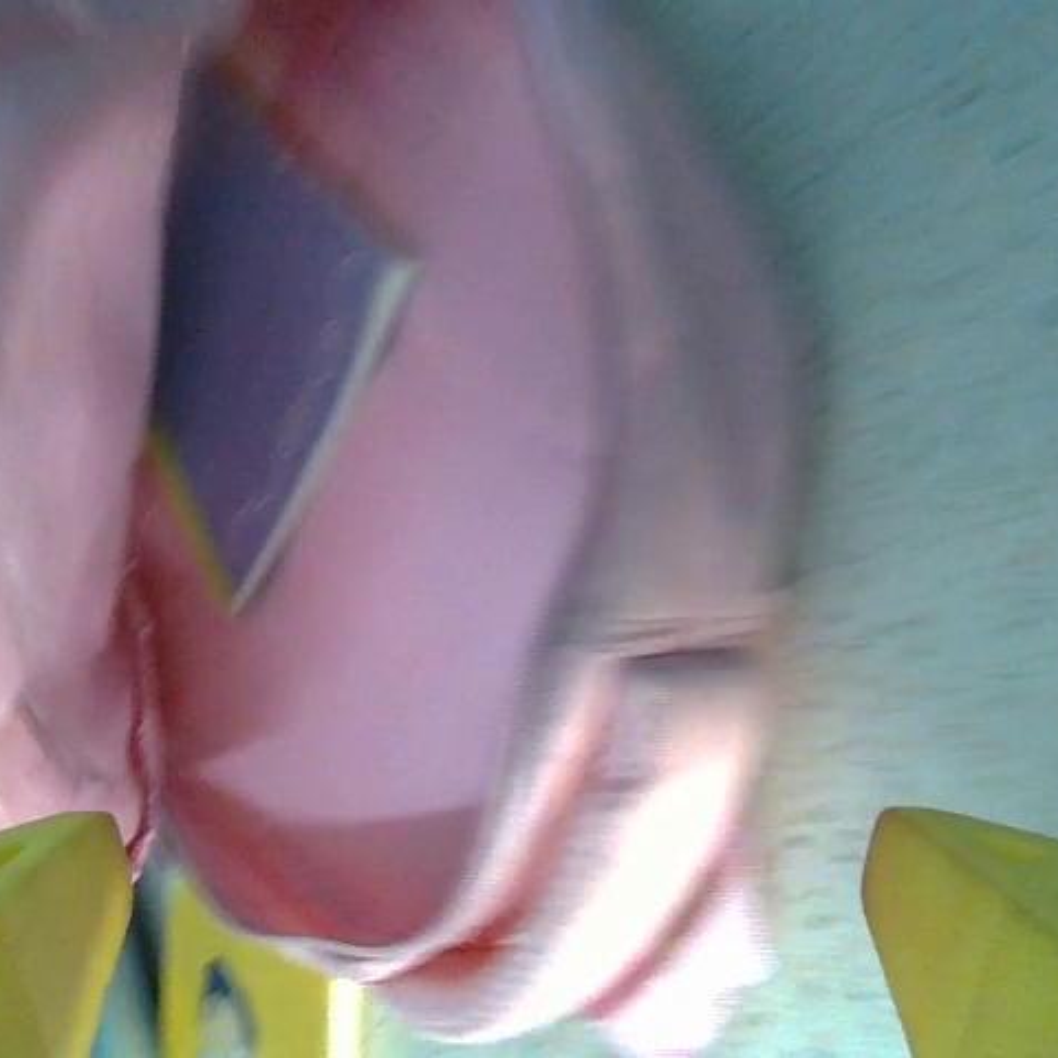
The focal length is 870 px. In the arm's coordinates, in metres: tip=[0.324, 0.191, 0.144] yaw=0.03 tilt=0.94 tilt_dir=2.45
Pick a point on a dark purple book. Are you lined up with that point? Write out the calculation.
Dark purple book: at (270, 355)
Spot straight below the gripper: (937, 737)
Error right in the picture: about -0.128 m
Error up in the picture: about 0.096 m
Picture right, in the arm's axes = (cos(yaw), sin(yaw)) = (cos(0.03), sin(0.03)) = (1.000, 0.030)
Picture up, in the arm's axes = (-sin(yaw), cos(yaw)) = (-0.030, 1.000)
Move = error right * picture right + error up * picture up = -0.128 * (1.000, 0.030) + 0.096 * (-0.030, 1.000) = (-0.131, 0.092) m
New position = tip + move = (0.324, 0.191) + (-0.131, 0.092) = (0.193, 0.283) m
Length of the move = sqrt((-0.131)^2 + 0.092^2) = 0.160 m
Lined up (within 0.02 m)? 0.160 >= 0.02, so no
